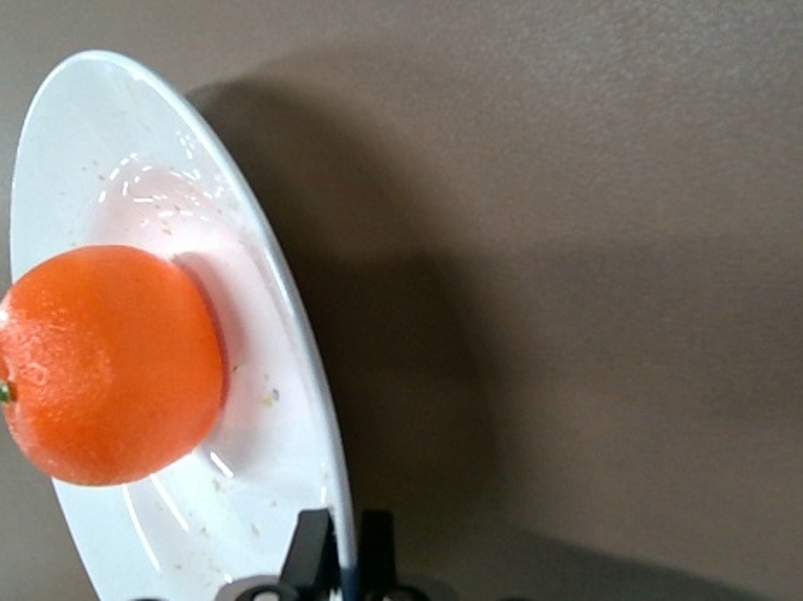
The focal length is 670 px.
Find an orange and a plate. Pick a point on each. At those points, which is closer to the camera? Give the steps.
Orange: pixel (107, 363), depth ≈ 18.0 cm
Plate: pixel (120, 164), depth ≈ 20.9 cm
Depths: 18.0 < 20.9
Closer to the camera: orange
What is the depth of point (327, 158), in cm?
18.1
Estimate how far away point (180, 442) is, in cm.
20.1
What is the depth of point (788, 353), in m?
0.11
